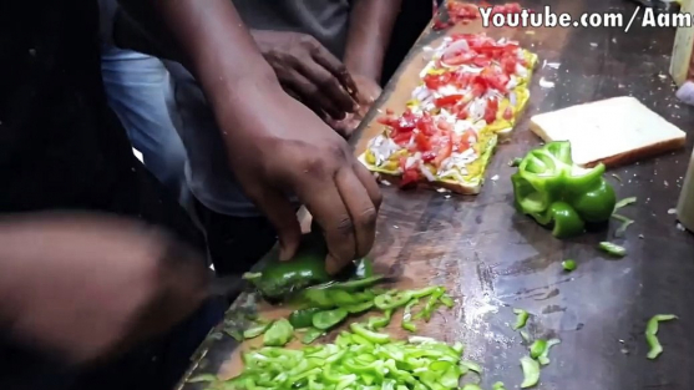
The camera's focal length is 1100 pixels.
Taking depth into account, what's the distance between the white bread slice located at 609,131 and the green bell pepper located at 304,271?
A: 23.8in
B: 14.0in
Answer: B
Set the gripper width for the green bell pepper located at 304,271: how wide is it?
A: 1.3in
B: 2.2in
Answer: B
Guess the length of the white bread slice located at 609,131.
A: 25.0in
B: 5.7in
C: 52.3in
D: 12.0in
Answer: B
What's the span of the green bell pepper located at 304,271 along its longest direction?
A: 2.3in
B: 3.7in
Answer: B
